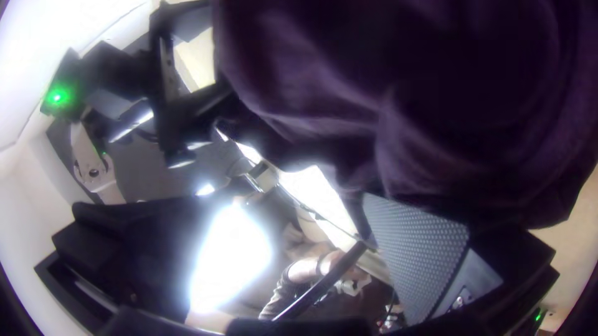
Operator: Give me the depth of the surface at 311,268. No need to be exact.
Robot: 61cm
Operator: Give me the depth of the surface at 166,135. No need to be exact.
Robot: 14cm
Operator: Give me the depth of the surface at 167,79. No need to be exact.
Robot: 15cm
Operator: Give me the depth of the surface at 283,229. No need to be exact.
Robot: 239cm
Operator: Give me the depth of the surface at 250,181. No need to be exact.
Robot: 61cm
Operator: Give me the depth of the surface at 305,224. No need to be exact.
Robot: 214cm
